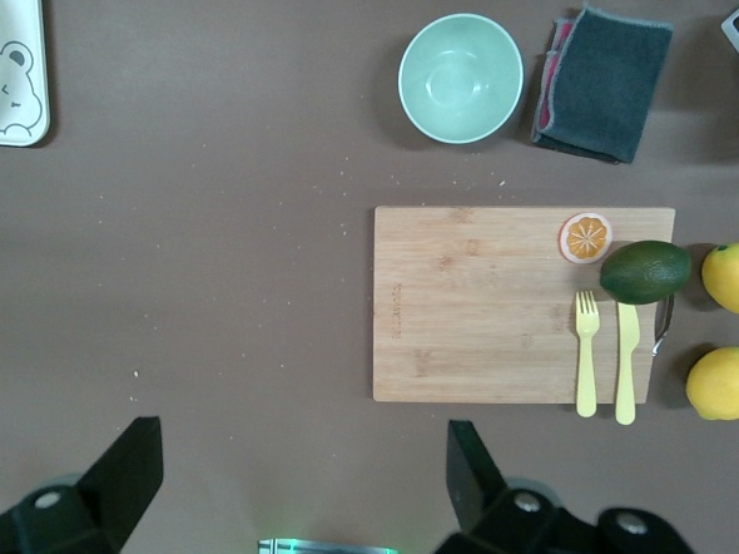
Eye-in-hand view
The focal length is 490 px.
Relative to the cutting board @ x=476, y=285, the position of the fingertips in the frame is lower.
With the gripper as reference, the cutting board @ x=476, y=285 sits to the right.
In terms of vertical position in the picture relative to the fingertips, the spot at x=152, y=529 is further down.
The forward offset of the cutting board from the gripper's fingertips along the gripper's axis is 387 millimeters.
